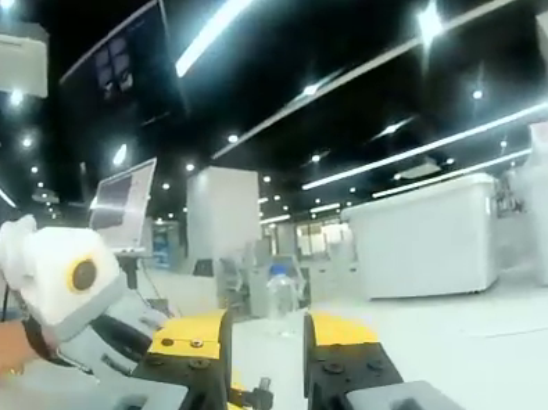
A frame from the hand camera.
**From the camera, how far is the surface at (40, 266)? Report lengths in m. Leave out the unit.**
0.14

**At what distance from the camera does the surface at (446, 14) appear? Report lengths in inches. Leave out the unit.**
77

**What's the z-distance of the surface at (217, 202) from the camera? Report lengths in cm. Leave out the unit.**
491

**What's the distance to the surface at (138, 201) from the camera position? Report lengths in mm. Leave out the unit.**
716

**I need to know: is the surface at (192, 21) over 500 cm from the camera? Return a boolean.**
False

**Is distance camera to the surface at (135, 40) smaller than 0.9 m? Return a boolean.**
True

